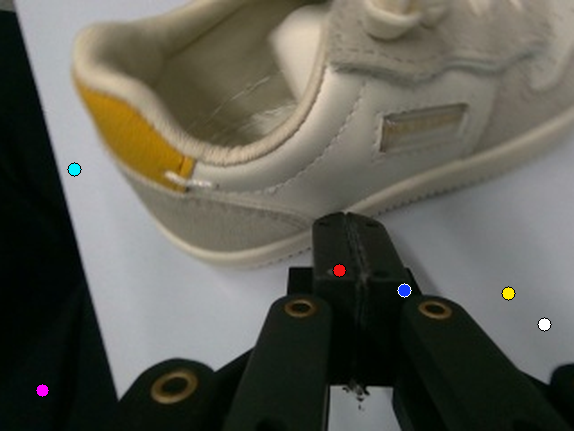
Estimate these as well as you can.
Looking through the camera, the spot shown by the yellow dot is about 11 cm away.
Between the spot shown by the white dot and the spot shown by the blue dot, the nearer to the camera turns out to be the spot shown by the blue dot.
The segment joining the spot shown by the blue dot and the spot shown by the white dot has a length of 6 cm.
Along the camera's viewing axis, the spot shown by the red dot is 8 cm out.
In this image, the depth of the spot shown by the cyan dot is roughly 16 cm.
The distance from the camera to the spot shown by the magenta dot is 21 cm.
